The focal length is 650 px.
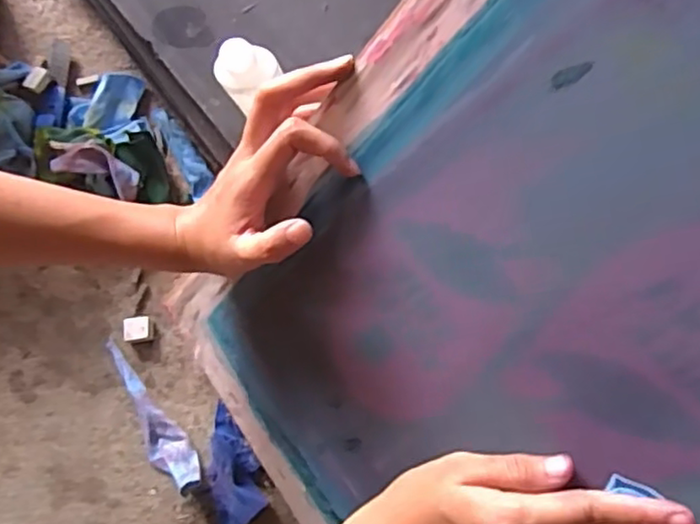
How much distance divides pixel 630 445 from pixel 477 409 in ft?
0.239

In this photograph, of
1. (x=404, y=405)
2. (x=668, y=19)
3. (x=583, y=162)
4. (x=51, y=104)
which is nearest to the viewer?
(x=668, y=19)

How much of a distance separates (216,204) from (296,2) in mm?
192

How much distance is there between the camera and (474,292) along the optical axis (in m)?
0.331

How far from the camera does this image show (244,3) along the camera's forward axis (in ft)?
1.537

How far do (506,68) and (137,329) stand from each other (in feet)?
1.112

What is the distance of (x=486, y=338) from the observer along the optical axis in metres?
0.333

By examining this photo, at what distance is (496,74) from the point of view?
0.954ft

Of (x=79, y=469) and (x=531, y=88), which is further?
(x=79, y=469)

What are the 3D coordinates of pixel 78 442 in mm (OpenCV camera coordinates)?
(-203, 132, 493)

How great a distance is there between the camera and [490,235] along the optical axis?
316mm

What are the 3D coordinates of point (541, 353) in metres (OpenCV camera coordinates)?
(0.091, 0.042, 0.318)

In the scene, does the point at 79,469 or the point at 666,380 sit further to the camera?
the point at 79,469

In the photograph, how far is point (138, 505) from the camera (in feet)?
1.589

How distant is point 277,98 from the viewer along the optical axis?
1.120ft

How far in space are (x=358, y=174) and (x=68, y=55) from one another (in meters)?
0.355

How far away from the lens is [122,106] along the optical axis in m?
0.532

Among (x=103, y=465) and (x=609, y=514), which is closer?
(x=609, y=514)

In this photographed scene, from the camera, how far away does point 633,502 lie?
1.005 ft

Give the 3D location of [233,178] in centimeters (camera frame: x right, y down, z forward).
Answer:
(-6.5, -4.8, 35.3)

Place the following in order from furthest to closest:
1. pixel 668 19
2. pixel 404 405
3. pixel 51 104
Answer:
pixel 51 104, pixel 404 405, pixel 668 19

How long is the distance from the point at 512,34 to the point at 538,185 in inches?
2.69

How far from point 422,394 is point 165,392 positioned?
0.225 metres
